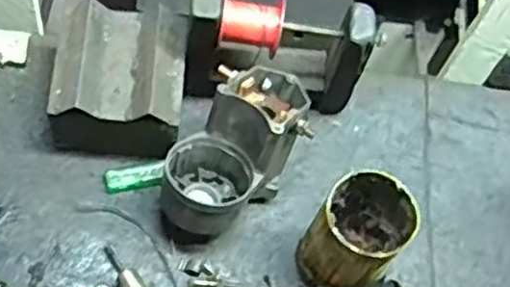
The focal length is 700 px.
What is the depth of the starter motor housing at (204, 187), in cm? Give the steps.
Endpoints: (204, 132), (204, 242)
Physical span ≈ 10.1 cm
Span in pixels = 242 - 132 = 110 px
Depth = focal length * physical span / span in pixels = 700 * 10.1 / 110 = 64.3 cm
